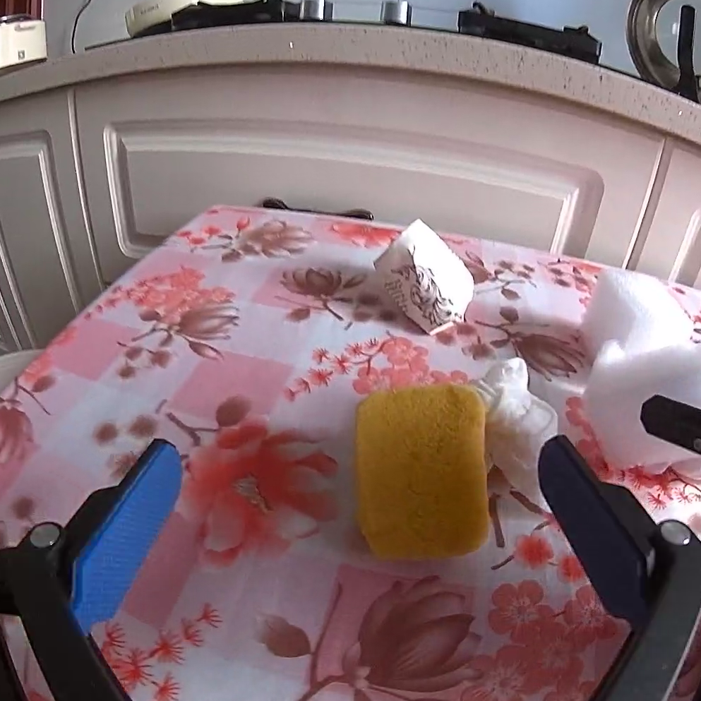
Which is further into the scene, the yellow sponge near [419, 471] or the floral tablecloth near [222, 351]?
The floral tablecloth.

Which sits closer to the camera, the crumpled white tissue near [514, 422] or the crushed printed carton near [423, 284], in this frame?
The crumpled white tissue.

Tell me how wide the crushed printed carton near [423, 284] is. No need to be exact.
70 millimeters.

